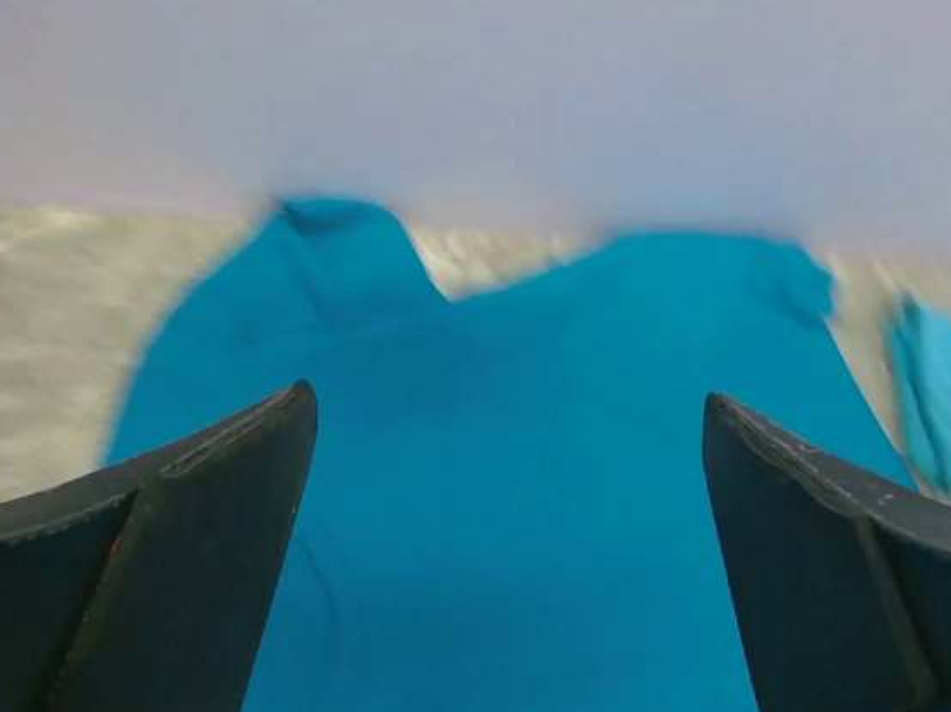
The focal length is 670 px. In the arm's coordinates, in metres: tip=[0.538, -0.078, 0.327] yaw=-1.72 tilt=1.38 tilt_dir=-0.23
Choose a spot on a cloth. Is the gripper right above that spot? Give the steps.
Cloth: pixel (503, 568)
Where the gripper would land: (323, 570)
Gap right in the picture: about 0.115 m
Gap up in the picture: about 0.009 m
Picture right, in the arm's axes = (cos(yaw), sin(yaw)) = (cos(-1.72), sin(-1.72)) = (-0.149, -0.989)
Picture up, in the arm's axes = (-sin(yaw), cos(yaw)) = (0.989, -0.149)
Move = gap right * picture right + gap up * picture up = 0.115 * (-0.149, -0.989) + 0.009 * (0.989, -0.149) = (-0.008, -0.115) m
Target = tip + move = (0.538, -0.078) + (-0.008, -0.115) = (0.530, -0.193) m
Distance to move = sqrt((-0.008)^2 + (-0.115)^2) = 0.115 m
Lined up (within 0.02 m)? 0.115 >= 0.02, so no
